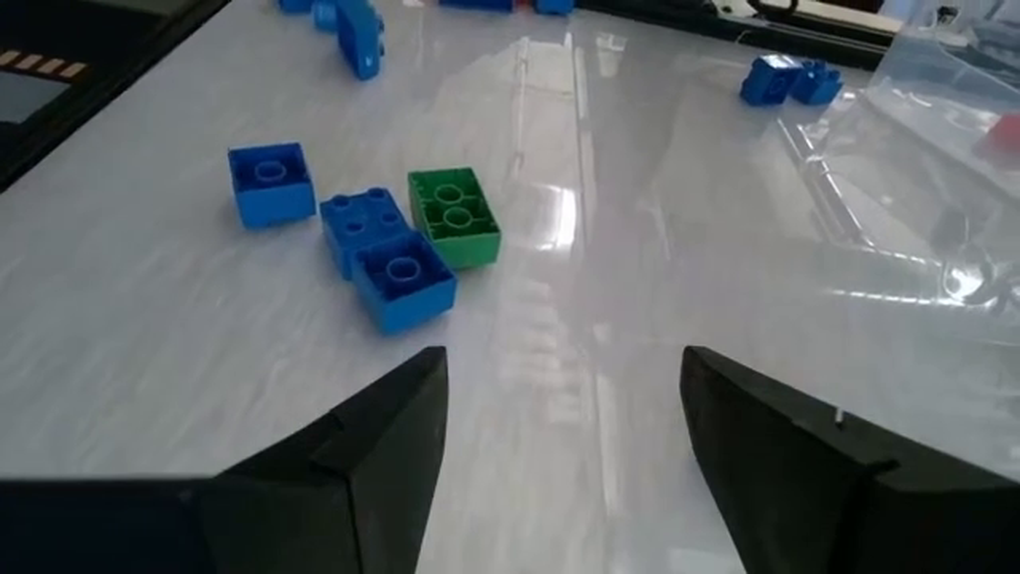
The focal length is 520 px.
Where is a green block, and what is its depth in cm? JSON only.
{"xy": [451, 214], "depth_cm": 23.3}
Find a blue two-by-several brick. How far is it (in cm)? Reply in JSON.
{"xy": [362, 217], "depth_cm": 22.2}
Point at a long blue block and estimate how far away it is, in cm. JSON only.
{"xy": [359, 23], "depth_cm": 31.5}
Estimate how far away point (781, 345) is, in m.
0.24
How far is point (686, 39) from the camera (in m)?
0.47
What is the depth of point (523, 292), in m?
0.24
